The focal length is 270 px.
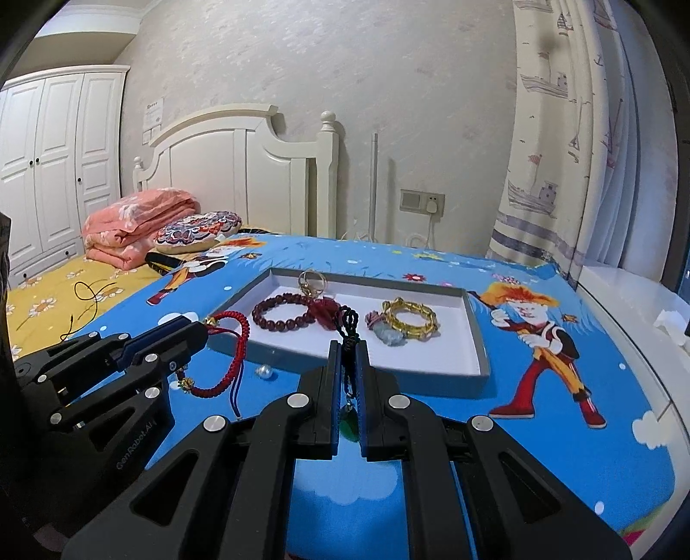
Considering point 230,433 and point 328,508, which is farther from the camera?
point 328,508

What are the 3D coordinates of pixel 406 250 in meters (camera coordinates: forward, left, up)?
(0.569, -0.129, 0.074)

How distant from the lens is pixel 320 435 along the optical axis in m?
0.066

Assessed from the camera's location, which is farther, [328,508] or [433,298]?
[433,298]

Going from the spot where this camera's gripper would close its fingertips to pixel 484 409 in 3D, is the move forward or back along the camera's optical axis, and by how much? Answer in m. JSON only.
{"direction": "forward", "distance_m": 0.068}

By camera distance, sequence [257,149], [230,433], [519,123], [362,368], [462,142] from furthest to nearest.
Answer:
[257,149] → [462,142] → [519,123] → [362,368] → [230,433]

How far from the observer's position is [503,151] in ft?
2.604

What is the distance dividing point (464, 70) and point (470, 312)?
3.283 feet

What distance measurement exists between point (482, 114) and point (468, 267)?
28.12 inches

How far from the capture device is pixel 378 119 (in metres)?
0.895

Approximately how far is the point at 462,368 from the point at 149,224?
1315mm

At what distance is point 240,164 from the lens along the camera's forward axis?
109.7cm

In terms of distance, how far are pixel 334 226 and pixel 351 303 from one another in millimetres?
791

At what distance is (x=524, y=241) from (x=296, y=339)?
66.7 cm

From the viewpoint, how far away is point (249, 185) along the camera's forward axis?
1.130 metres

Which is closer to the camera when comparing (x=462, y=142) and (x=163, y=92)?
(x=462, y=142)

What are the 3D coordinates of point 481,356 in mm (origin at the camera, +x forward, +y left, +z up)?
(226, -129, -69)

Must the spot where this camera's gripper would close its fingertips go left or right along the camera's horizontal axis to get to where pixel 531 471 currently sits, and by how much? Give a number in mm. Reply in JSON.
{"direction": "right", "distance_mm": 46}

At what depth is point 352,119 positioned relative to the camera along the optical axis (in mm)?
922

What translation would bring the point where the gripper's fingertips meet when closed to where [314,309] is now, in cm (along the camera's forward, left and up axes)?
(18.5, 3.9, 0.7)

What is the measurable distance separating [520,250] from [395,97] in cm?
73.0

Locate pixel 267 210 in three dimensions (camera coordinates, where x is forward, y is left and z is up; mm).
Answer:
(1157, 367, 342)

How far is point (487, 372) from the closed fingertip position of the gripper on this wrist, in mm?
145

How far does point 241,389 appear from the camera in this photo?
22.0 centimetres

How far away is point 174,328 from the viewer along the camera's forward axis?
134 millimetres

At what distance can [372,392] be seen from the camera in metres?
0.085

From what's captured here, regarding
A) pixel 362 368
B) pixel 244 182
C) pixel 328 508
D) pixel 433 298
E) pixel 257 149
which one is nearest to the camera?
pixel 362 368
